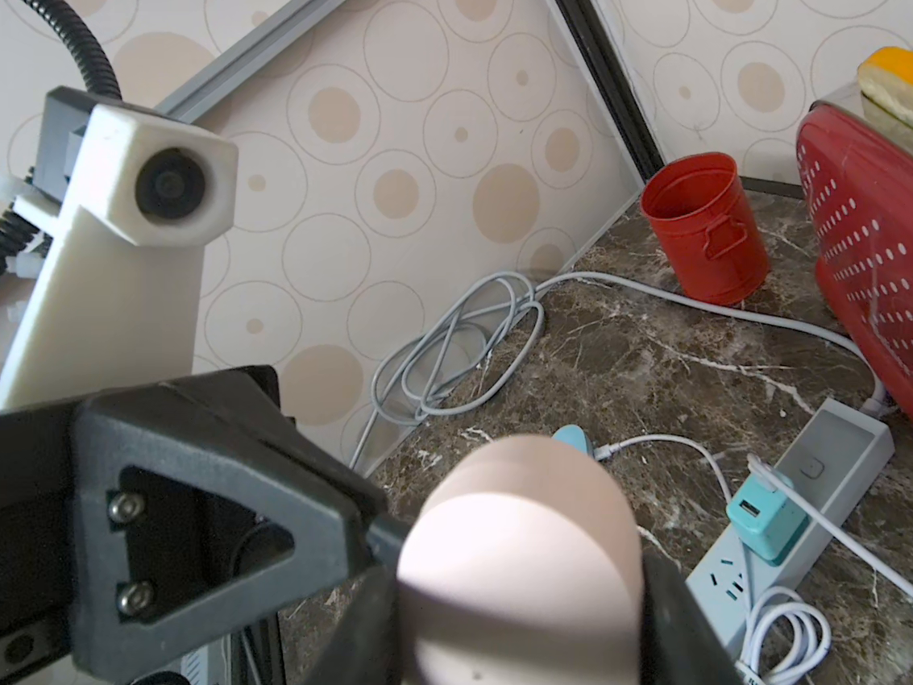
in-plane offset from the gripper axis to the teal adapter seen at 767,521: Right: 5.6 in; down: 6.7 in.
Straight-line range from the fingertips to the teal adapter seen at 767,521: 10.9 in.
